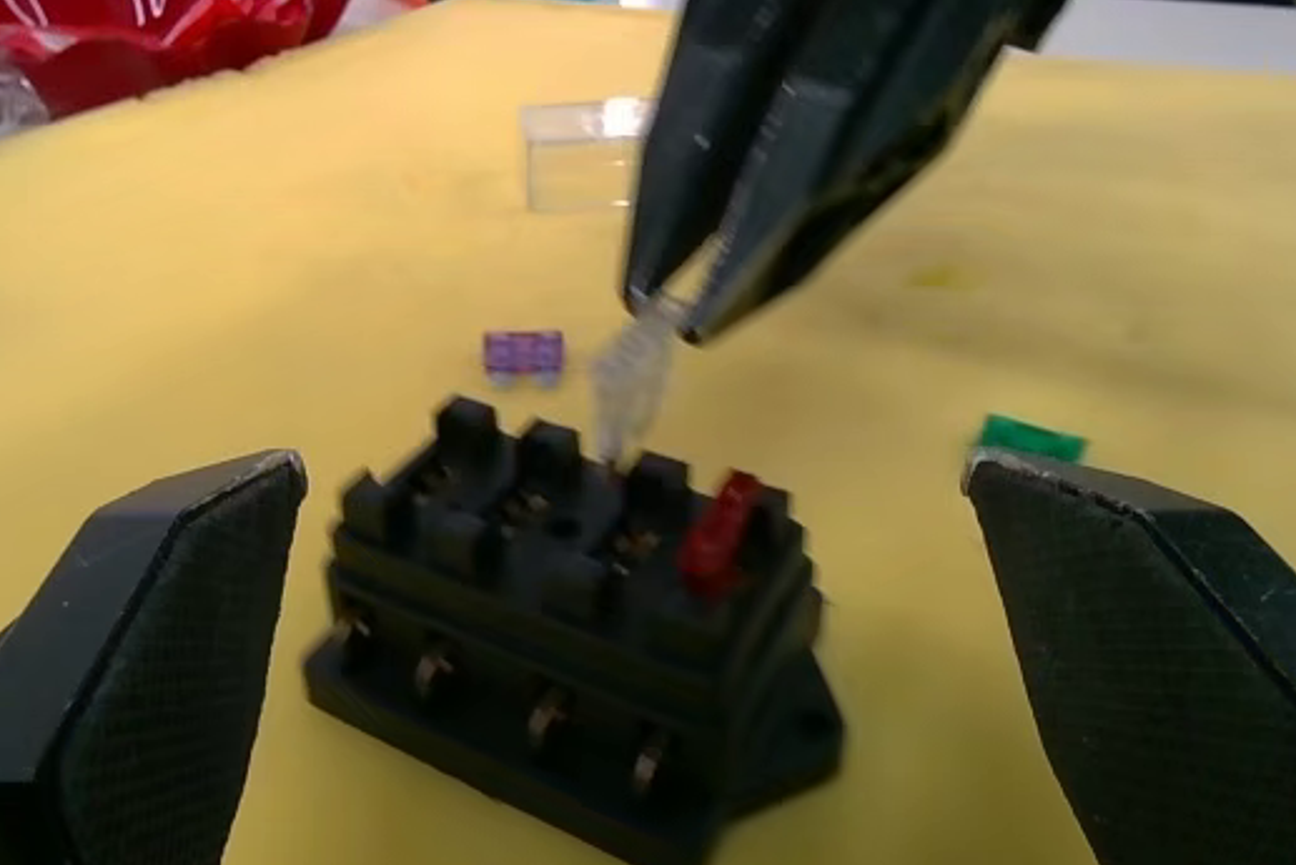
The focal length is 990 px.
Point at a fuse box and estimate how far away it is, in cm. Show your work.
Position in the image: (567, 645)
Edges: (342, 504), (840, 741)
Span in pixels = √((840 - 342)² + (741 - 504)²) = 552 px
Real span ≈ 7.8 cm
Depth = focal length × real span / span in pixels = 990 × 7.8 / 552 = 14.0 cm
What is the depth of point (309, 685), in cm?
15.1
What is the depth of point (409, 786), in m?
0.140
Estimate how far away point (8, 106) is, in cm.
41.2
